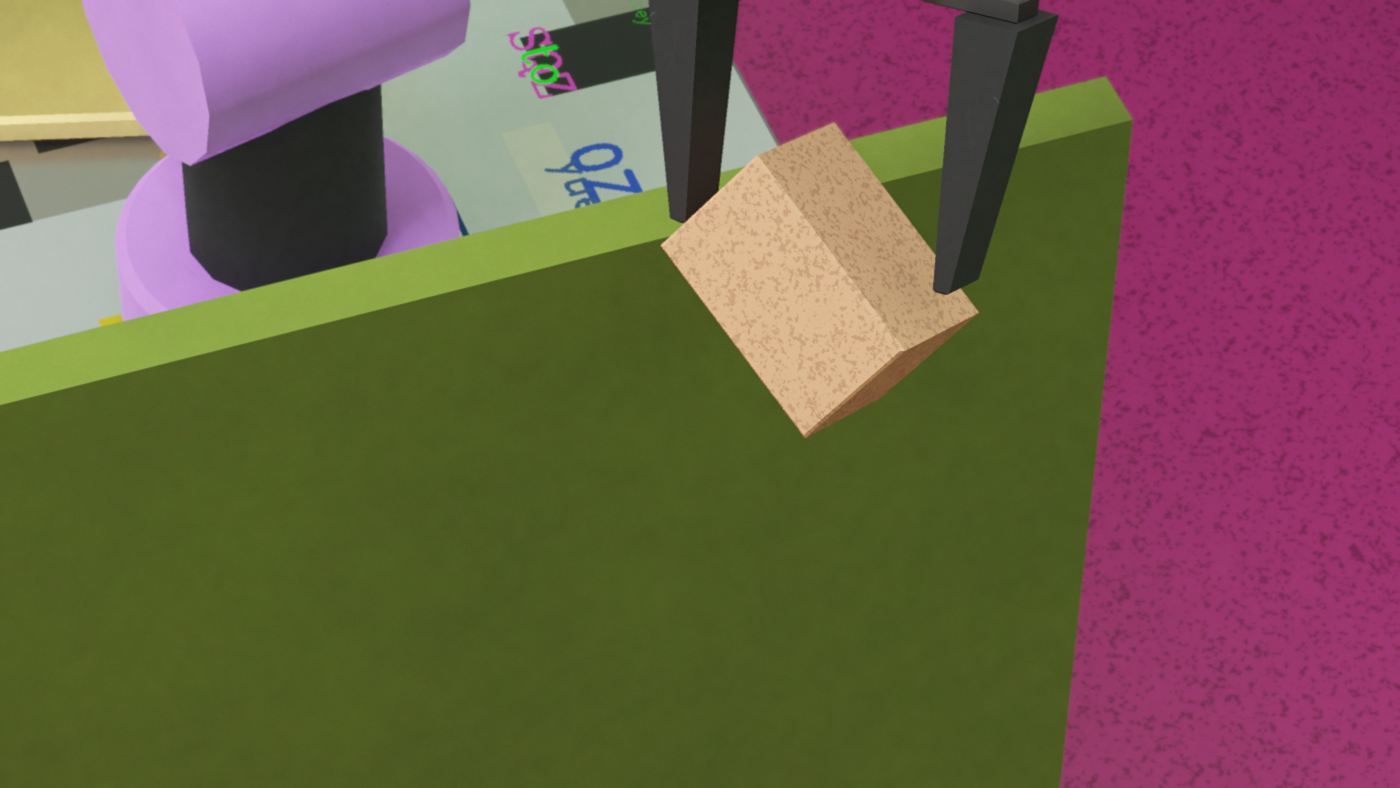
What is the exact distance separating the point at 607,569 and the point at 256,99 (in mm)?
197

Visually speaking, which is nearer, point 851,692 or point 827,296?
point 827,296

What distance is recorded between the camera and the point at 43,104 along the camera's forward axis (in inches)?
69.70

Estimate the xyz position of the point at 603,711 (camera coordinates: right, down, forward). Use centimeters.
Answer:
(-3.1, 10.1, 156.7)

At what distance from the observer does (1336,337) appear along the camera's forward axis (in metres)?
2.791

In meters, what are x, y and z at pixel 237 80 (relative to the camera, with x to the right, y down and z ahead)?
(-0.148, -0.100, 1.568)

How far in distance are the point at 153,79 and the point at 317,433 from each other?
0.219 metres

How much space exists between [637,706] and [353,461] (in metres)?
0.174

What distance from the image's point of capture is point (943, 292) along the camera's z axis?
1.310 meters

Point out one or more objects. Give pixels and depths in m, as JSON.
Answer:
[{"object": "box", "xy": [817, 278], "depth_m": 1.314}]

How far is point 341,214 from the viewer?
1.654 meters

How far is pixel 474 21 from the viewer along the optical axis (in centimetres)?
182.2

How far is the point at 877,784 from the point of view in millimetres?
1648

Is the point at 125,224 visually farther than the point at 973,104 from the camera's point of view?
Yes

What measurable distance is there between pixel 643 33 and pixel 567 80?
0.038 meters

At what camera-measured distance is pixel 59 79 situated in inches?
70.07

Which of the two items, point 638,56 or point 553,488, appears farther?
point 638,56

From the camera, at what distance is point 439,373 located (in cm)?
142.7
